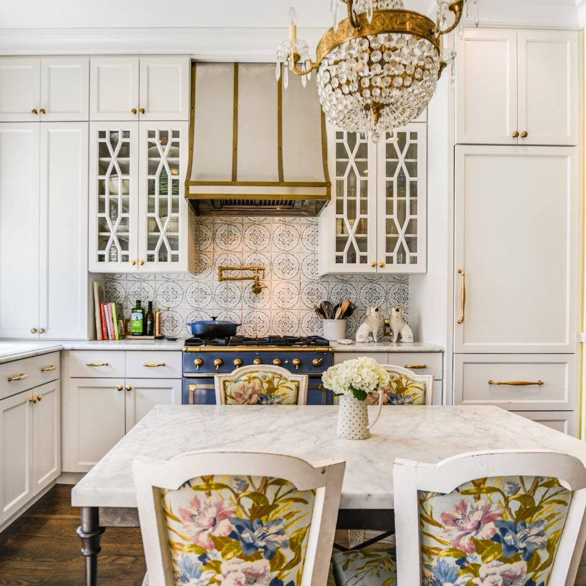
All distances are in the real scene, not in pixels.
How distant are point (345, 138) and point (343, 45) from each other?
183 centimetres

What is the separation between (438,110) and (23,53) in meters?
2.78

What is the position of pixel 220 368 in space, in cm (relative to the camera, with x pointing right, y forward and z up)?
(-45, 296, -47)

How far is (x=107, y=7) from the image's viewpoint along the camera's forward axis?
9.46ft

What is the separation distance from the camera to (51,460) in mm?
2891

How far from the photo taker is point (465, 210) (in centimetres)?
289

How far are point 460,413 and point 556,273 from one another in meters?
1.49

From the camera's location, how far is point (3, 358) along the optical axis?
2.33 m

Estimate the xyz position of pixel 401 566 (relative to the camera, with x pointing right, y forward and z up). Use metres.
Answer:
(0.23, 1.01, -0.59)

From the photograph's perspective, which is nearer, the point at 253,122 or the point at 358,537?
the point at 358,537

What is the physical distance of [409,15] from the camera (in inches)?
56.7

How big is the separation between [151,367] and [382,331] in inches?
66.7

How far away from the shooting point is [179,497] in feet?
2.99

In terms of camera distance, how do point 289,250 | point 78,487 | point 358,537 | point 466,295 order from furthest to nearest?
1. point 289,250
2. point 466,295
3. point 358,537
4. point 78,487

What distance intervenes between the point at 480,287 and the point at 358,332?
2.90 ft

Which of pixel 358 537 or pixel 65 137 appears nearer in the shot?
pixel 358 537

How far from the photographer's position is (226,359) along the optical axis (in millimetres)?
2962

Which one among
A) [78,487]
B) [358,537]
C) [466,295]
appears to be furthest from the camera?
[466,295]

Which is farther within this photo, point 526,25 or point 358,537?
point 526,25

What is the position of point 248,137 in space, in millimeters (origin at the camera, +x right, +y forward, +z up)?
(-306, 3249, 1066)

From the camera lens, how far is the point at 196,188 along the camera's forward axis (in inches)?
123

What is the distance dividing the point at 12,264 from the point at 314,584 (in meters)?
3.00

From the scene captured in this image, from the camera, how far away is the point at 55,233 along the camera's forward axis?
3164 millimetres
